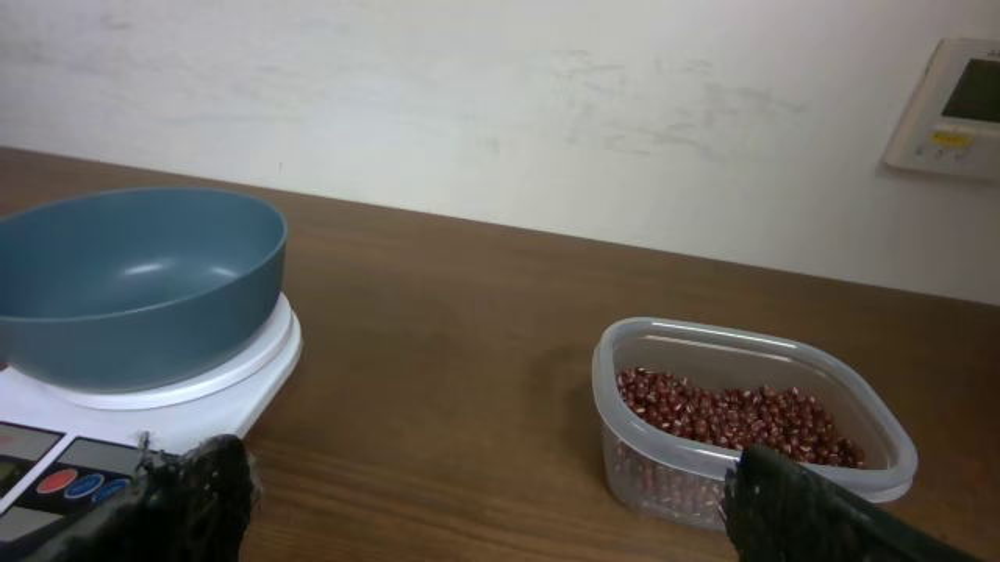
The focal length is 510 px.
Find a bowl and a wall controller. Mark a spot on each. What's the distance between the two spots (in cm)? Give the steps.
Bowl: at (135, 289), depth ≈ 35.1 cm
Wall controller: at (953, 106), depth ≈ 48.9 cm
Offset in the image plane ≈ 72.0 cm
Depth offset = 48.9 − 35.1 = 13.8 cm
Straight-line distance = √(offset in the image plane² + depth offset²) = √(72.0² + 13.8²) = 73.3 cm
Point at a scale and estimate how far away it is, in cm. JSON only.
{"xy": [250, 367], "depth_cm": 30.8}
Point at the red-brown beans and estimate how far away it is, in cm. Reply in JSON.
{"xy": [727, 420], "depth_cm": 30.3}
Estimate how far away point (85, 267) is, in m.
0.335
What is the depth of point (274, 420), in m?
0.320
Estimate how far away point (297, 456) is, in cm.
29.8
